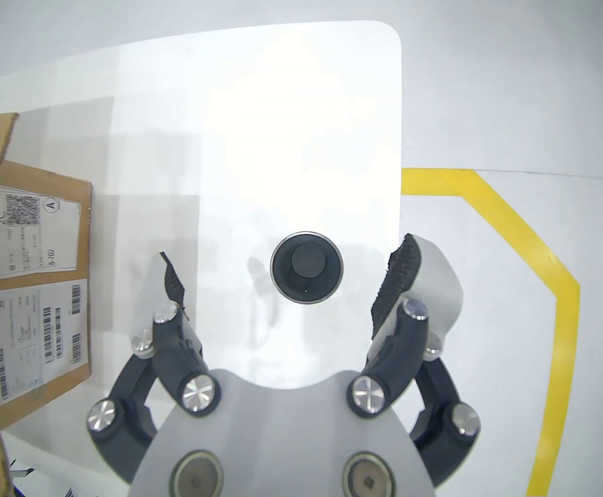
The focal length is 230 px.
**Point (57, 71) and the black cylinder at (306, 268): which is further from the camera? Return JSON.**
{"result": "point (57, 71)"}

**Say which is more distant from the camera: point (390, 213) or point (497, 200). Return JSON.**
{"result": "point (497, 200)"}

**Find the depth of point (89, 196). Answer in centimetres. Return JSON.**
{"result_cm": 25.3}

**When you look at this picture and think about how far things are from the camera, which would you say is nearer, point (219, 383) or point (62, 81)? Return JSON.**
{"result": "point (219, 383)"}

